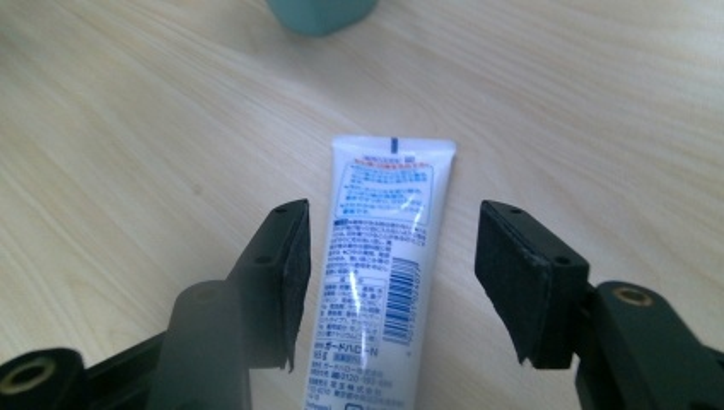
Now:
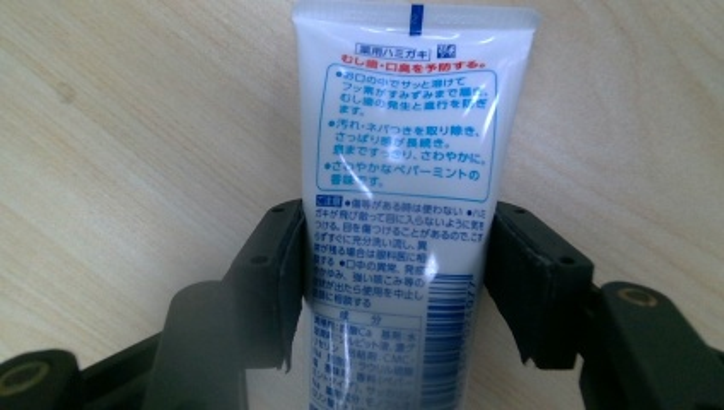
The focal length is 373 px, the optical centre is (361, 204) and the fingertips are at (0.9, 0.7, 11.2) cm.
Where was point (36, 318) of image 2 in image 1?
[139, 328]
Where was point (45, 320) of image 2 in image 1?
[144, 330]
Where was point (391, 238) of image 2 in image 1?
[372, 238]
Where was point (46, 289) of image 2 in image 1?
[152, 307]
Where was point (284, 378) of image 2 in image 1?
[288, 378]
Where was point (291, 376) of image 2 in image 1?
[294, 375]
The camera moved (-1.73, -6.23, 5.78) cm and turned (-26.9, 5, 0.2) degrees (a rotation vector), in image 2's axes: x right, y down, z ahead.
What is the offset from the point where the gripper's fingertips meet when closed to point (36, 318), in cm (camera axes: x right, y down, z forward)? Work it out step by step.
In image 1: (139, 328)
Lens distortion: small
Corrected for the turn = (139, 328) rotated by (26.9, -5, -0.2) degrees = (103, 151)
Parallax in y = 151 - 318 = -167 px
Pixels from centre = 151 - 204 = -53 px
Depth = (focal length * move down - pixels from centre * move ahead) / parallax = (373 * (-6.23) - (-53) * 5.78) / (-167) = (-2323.79 - (-306.34)) / (-167) = -2017.45 / (-167) = 12.1 cm
Right of the camera = (x - centre x) * depth / focal length = (36 - 361) * 12.1 / 373 = -10.5 cm
Down from the camera = (y - centre y) * depth / focal length = (318 - 204) * 12.1 / 373 = 3.7 cm
From the fingertips = (right, down, depth) - fingertips = (-10.5, 3.7, 12.1) - (0.9, 0.7, 11.2) = (-11.4, 3.0, 0.9) cm
Between the fingers? no
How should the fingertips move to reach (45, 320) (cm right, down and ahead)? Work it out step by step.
In image 1: (144, 330)
Lens distortion: small
Corrected for the turn = (144, 330) rotated by (26.9, -5, -0.2) degrees = (109, 153)
Parallax in y = 153 - 320 = -167 px
Pixels from centre = 153 - 204 = -51 px
Depth = (focal length * move down - pixels from centre * move ahead) / parallax = (373 * (-6.23) - (-51) * 5.78) / (-167) = (-2323.79 - (-294.78)) / (-167) = -2029.01 / (-167) = 12.1 cm
Right of the camera: about -10.4 cm
Down from the camera: about 3.8 cm
From the fingertips = (right, down, depth) - fingertips = (-10.4, 3.8, 12.1) - (0.9, 0.7, 11.2) = (-11.3, 3.1, 0.9) cm
Between the fingers? no
